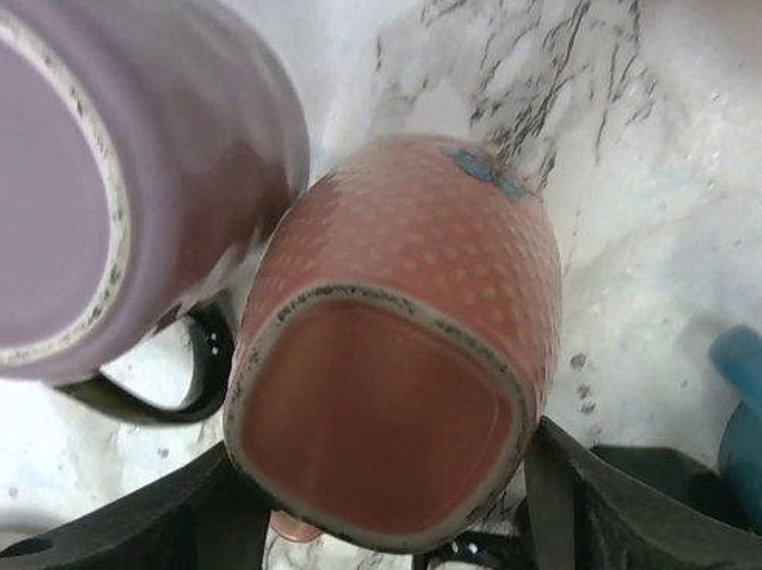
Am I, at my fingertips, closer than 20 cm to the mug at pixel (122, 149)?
Yes
